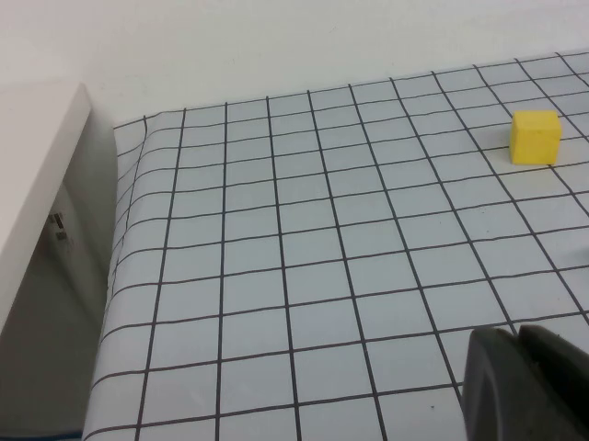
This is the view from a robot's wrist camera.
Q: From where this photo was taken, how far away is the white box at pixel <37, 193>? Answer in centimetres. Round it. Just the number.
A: 53
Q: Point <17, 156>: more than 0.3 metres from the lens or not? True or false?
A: true
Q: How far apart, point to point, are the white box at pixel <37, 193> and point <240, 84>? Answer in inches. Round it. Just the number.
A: 12
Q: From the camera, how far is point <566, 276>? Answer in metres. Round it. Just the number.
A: 0.44
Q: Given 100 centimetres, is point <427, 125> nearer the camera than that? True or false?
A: true
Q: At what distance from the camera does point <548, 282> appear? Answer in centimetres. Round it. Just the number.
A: 43
